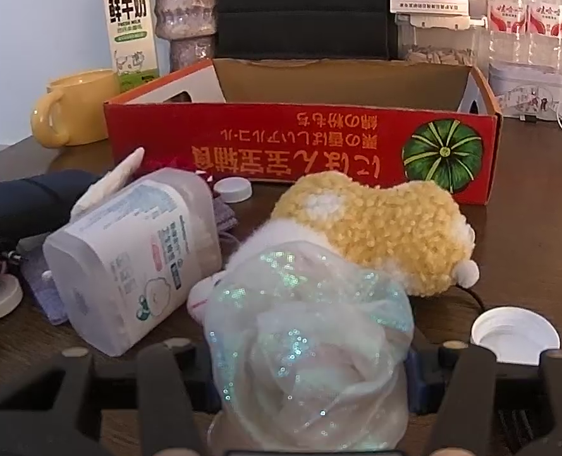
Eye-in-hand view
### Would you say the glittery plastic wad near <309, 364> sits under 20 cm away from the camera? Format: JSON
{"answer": true}

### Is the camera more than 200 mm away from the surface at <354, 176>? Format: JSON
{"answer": true}

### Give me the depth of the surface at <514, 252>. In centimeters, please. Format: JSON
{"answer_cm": 27.8}

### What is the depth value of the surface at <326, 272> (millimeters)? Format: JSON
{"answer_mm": 121}

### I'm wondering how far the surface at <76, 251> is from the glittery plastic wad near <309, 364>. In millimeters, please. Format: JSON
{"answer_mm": 131}

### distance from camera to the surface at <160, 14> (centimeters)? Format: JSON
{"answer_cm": 67.1}

